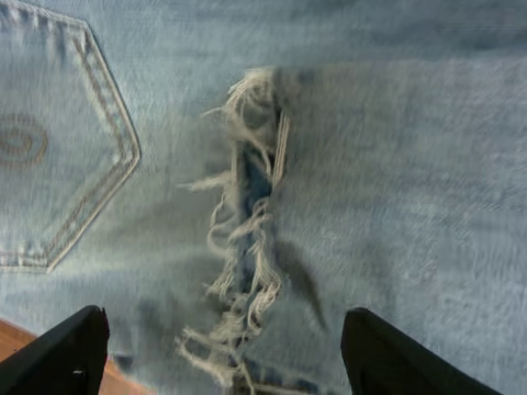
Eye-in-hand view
Quick one: lateral offset from the jaws to the jeans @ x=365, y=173? A rough figure will do.
6 cm to the right
Along the gripper's pointing direction, how far is the fingertip plane from the jeans? A rough figure will do.
6 cm
Up or down in my own frame, to aim at the jeans?
Up
